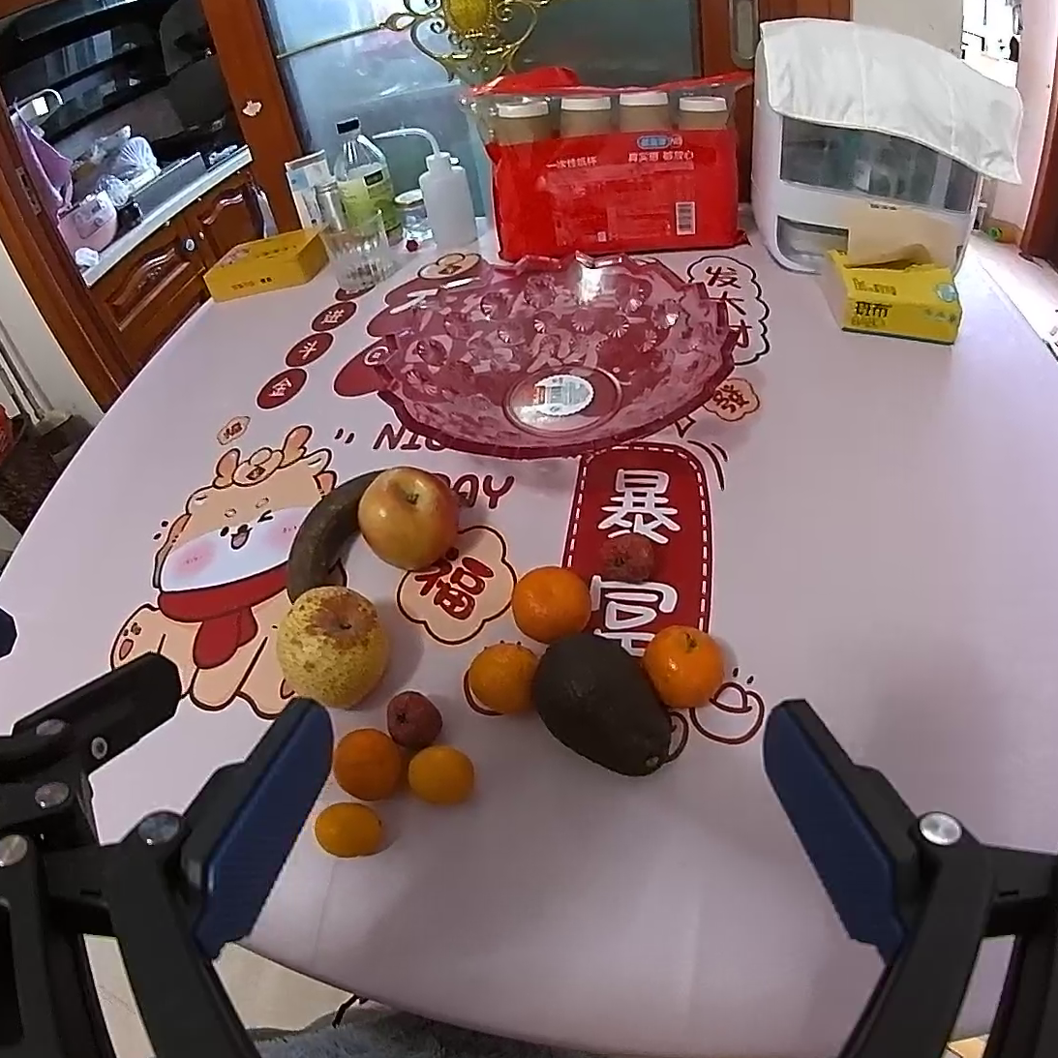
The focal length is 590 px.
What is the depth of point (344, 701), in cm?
31.1
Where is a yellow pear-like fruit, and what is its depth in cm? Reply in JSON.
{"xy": [333, 649], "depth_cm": 30.1}
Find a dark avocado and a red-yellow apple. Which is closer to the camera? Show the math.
Dark avocado: at (596, 697), depth ~ 27.6 cm
Red-yellow apple: at (408, 514), depth ~ 35.8 cm
Depths: 27.6 < 35.8
Closer to the camera: dark avocado
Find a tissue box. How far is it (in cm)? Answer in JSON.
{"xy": [892, 300], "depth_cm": 46.4}
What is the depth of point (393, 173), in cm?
69.1
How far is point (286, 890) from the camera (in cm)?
26.8
